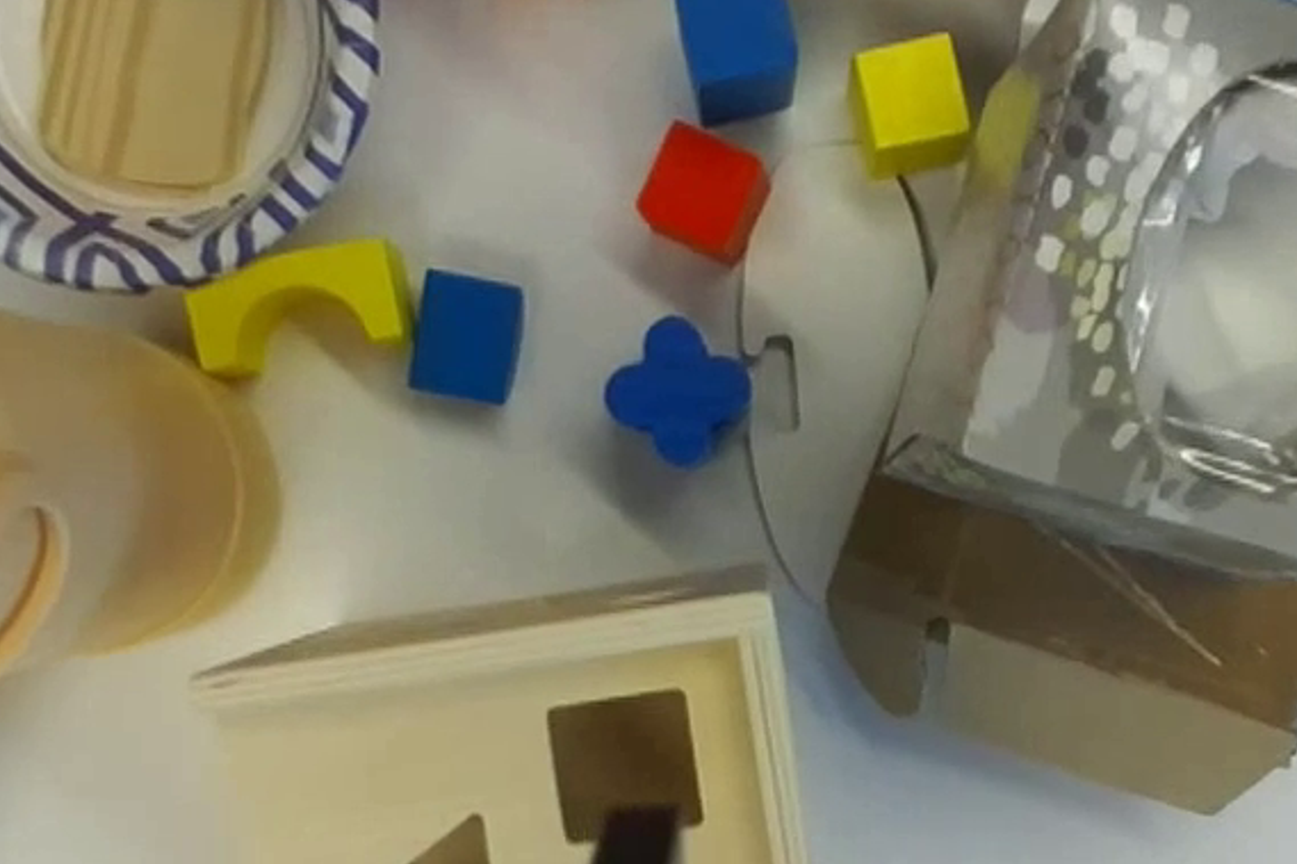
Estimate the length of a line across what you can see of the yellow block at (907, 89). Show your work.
Physical span ~ 3.7 cm
Opposite edges: (898, 41), (923, 168)
Span in pixels = sqrt((923 - 898)**2 + (168 - 41)**2) = 129 px
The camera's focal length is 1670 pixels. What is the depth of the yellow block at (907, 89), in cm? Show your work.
Depth = focal length * physical span / span in pixels = 1670 * 3.7 / 129 = 47.9 cm
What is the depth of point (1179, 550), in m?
0.44
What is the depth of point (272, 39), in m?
0.51
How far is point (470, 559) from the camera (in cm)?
53.0
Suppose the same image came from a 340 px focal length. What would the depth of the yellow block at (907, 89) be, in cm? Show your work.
Depth = focal length * physical span / span in pixels = 340 * 3.7 / 129 = 9.8 cm
